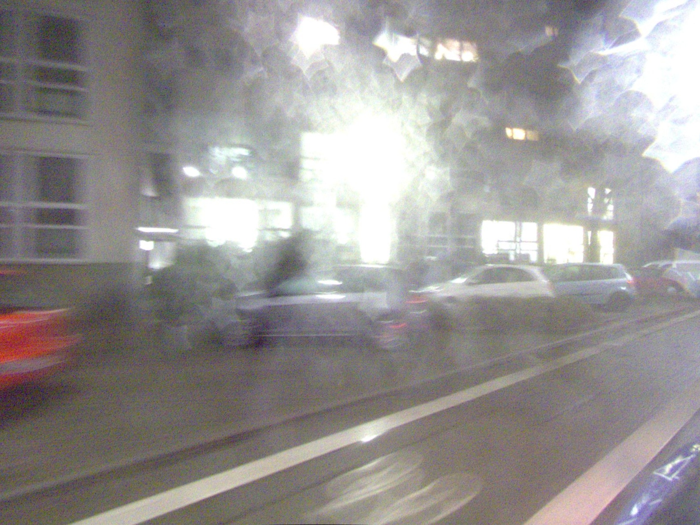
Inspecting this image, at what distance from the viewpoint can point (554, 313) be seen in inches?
405

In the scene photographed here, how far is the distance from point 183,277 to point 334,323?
5.28 metres

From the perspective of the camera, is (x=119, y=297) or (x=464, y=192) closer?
(x=119, y=297)

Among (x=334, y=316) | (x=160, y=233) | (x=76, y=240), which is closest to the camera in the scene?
(x=334, y=316)

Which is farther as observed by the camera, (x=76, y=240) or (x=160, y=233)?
(x=160, y=233)

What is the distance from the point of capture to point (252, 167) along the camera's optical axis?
20.6 metres

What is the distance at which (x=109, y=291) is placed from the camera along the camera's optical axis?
1297cm

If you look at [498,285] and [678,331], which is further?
[498,285]

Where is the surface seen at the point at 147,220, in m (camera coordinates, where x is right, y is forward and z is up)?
(-9.17, 18.99, 1.81)

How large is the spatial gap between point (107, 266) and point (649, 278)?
2302 centimetres

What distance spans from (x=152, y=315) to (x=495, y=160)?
25367mm

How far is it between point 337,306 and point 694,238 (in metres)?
56.9

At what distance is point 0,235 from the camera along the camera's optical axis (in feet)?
35.3

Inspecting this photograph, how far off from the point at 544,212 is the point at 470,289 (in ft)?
71.3

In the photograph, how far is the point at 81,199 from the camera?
1142 centimetres

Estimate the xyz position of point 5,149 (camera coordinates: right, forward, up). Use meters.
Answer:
(-9.14, 10.84, 2.88)

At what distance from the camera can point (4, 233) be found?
1081 centimetres

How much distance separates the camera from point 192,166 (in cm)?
1907

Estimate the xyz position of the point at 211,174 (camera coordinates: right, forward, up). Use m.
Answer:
(-6.23, 19.15, 3.83)

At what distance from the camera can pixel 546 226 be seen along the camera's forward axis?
33.3 metres

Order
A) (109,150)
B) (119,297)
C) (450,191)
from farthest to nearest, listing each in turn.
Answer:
(450,191)
(119,297)
(109,150)

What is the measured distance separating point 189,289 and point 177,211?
8818 mm

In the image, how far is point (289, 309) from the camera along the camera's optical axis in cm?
755
